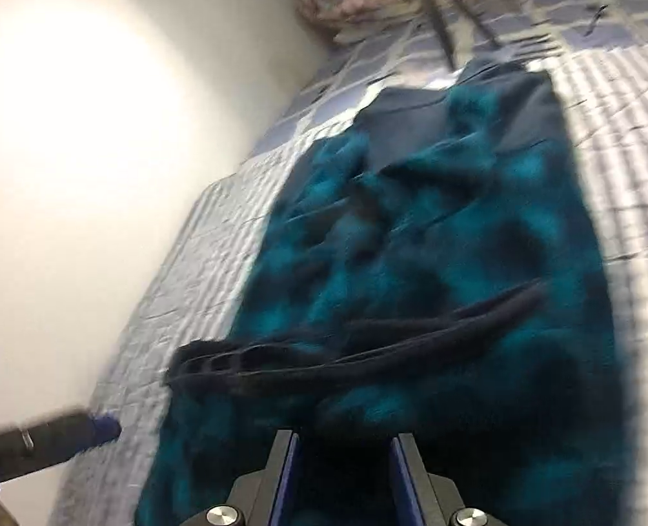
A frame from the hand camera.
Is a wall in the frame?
Yes
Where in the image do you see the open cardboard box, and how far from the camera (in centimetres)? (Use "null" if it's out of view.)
null
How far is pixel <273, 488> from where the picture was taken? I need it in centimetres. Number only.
8.3
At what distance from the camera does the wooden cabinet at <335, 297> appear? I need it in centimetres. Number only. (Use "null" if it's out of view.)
null
